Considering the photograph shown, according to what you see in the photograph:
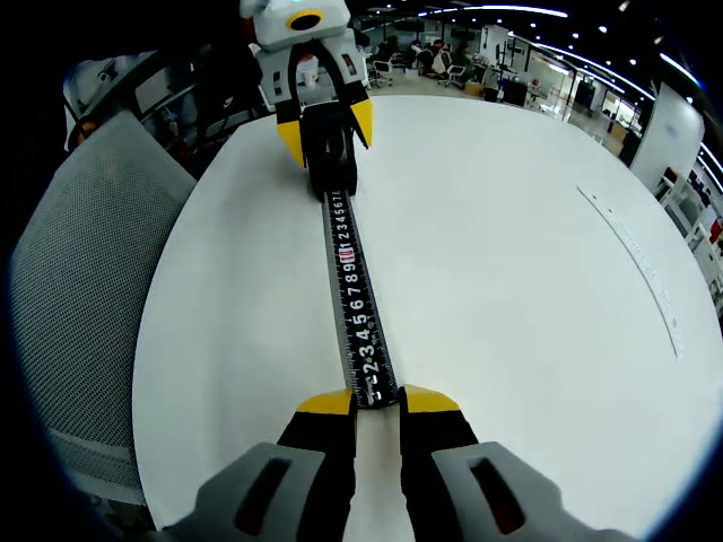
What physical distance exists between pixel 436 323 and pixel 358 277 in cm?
6.0

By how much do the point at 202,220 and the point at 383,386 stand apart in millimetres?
263

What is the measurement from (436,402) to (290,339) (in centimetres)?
10.0

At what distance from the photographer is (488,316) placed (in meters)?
0.15

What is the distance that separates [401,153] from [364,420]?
0.959 feet

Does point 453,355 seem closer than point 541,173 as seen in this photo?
Yes

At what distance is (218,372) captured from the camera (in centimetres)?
13.2

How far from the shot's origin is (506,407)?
11.4 cm

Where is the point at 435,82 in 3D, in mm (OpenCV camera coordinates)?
(1311, -3898, 3502)

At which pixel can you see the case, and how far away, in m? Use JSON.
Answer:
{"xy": [331, 147], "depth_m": 0.186}

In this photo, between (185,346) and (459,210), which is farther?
(459,210)

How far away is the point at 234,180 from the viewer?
0.892ft

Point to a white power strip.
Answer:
(638, 262)

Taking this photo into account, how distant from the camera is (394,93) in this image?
9.443ft

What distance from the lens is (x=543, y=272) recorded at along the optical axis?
0.17 metres

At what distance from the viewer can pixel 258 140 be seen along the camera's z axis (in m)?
0.35

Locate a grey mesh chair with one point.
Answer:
(85, 250)

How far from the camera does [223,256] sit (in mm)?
191

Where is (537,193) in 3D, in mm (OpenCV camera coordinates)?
(209, -105, 234)

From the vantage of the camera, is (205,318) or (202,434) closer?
(202,434)
